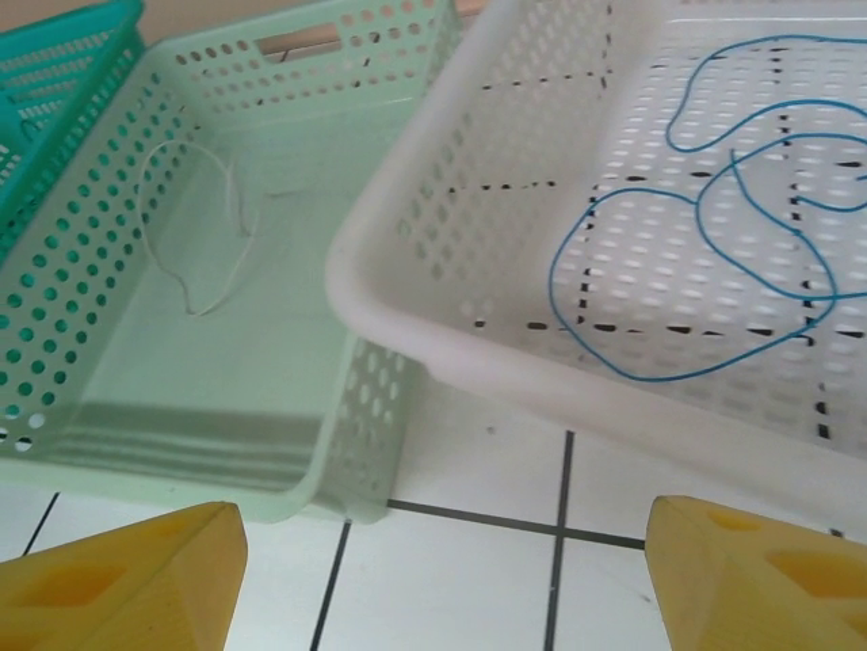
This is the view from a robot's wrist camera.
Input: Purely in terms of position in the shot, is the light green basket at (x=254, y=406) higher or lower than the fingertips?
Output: Higher
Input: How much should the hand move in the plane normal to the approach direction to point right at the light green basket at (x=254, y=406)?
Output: Left by 10.6 centimeters, down by 10.4 centimeters
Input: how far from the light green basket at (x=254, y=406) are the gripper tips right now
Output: 24.0 centimeters
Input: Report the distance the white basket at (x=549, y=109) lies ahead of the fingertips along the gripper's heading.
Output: 24.0 centimeters
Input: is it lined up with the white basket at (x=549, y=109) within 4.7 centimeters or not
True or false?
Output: False
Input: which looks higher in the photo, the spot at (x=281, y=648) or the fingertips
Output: The fingertips
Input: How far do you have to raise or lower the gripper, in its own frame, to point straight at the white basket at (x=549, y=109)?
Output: Up by 5.1 centimeters
